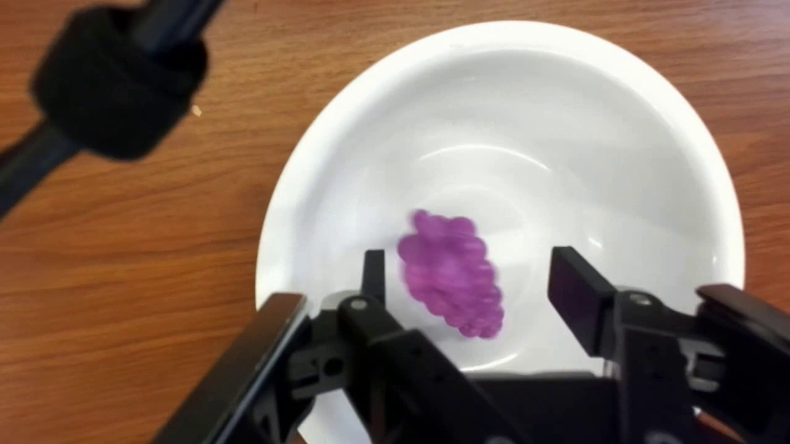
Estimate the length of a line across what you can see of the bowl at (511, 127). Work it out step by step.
Real size ≈ 19.1 cm
Edges: (306, 131), (743, 272)
Apparent size = sqrt((743 - 306)^2 + (272 - 131)^2) = 459 px
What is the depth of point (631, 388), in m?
0.085
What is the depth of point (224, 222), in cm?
22.6
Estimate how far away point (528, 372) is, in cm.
24.7
